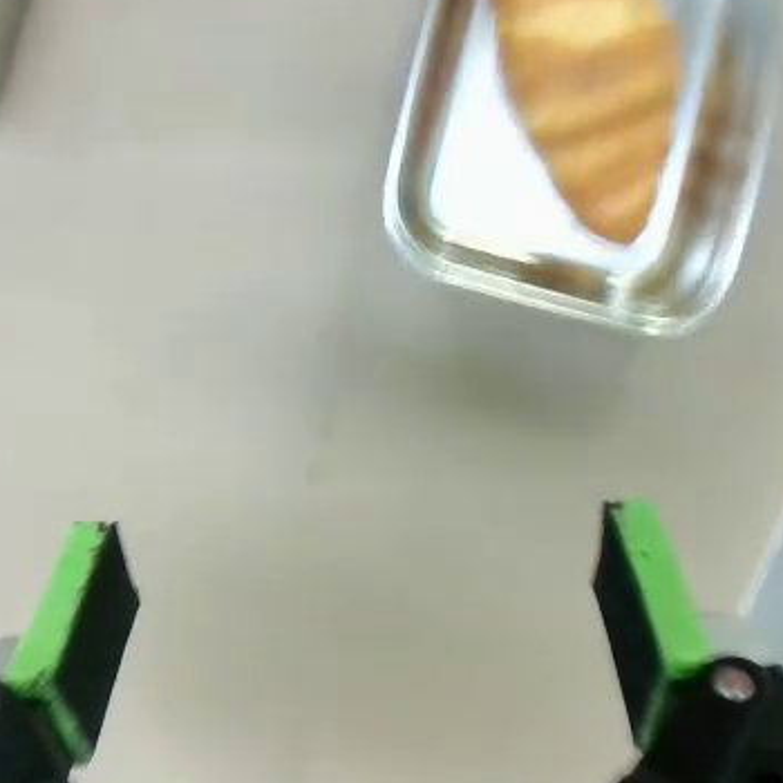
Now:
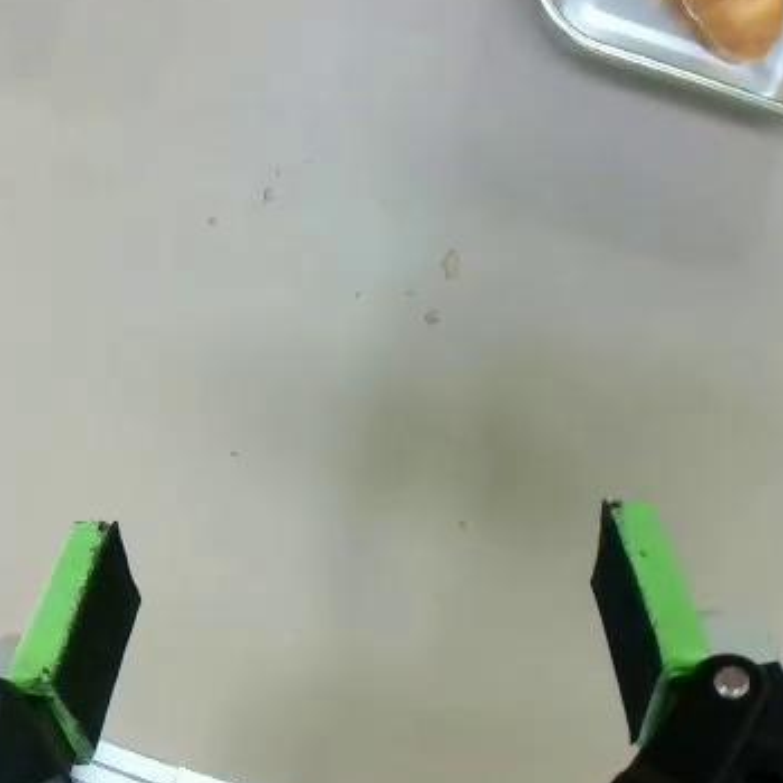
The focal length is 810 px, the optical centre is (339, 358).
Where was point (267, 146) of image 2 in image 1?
[162, 322]
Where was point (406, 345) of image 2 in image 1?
[289, 499]
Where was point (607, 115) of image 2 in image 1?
[476, 297]
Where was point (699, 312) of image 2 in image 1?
[559, 473]
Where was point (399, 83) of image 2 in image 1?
[280, 268]
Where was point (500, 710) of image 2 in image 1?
out of view
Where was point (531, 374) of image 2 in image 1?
[402, 526]
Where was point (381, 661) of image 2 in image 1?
[281, 747]
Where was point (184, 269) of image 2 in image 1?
[95, 427]
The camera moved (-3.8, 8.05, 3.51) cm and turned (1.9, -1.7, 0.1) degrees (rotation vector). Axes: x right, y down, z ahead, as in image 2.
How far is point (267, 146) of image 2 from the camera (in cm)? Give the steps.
Match in image 1: (162, 322)
Lens distortion: small
Without the rotation = (162, 322) rotated by (-1.9, 1.7, -0.1) degrees = (187, 349)
Parallax in y = 349 - 146 = 203 px
Pixels from centre = 349 - 358 = -9 px
Depth = (focal length · move down - pixels from centre · move ahead) / parallax = (810 · 8.05 - (-9) · 3.51) / 203 = (6520.5 - (-31.59)) / 203 = 6552.09 / 203 = 32.3 cm
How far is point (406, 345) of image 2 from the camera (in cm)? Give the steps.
Match in image 1: (289, 499)
Lens distortion: small
Without the rotation = (289, 499) rotated by (-1.9, 1.7, -0.1) degrees = (313, 527)
Parallax in y = 527 - 345 = 182 px
Pixels from centre = 527 - 358 = 169 px
Depth = (focal length · move down - pixels from centre · move ahead) / parallax = (810 · 8.05 - 169 · 3.51) / 182 = (6520.5 - 593.19) / 182 = 5927.31 / 182 = 32.6 cm
